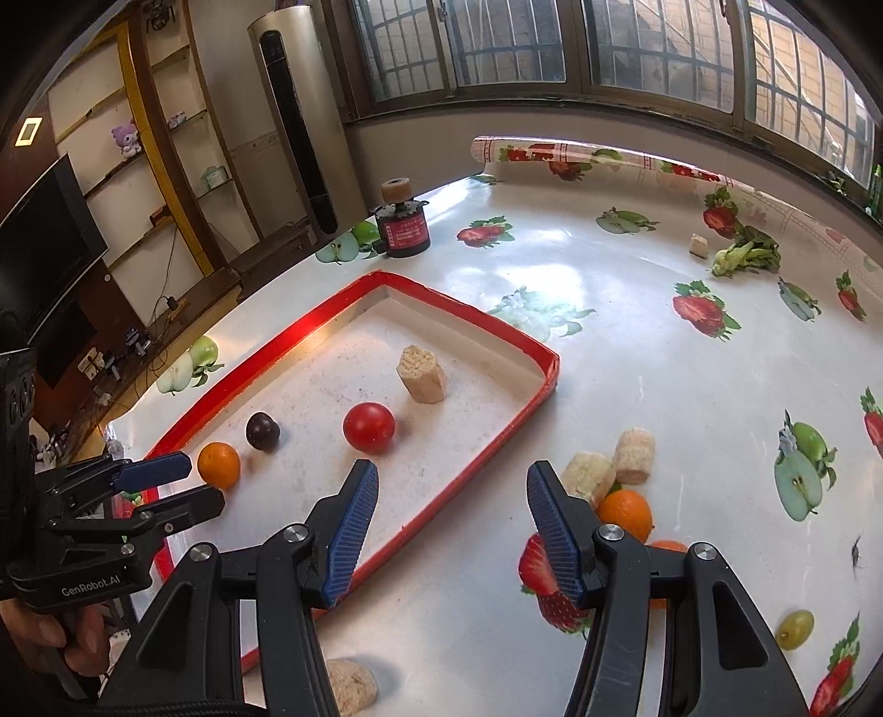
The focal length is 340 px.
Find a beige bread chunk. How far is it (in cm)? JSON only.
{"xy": [418, 369], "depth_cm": 21.3}
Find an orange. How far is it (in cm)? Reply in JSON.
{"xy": [219, 466], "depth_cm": 19.2}
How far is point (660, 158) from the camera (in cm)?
32.6
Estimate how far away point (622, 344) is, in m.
0.243
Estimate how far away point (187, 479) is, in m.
0.215
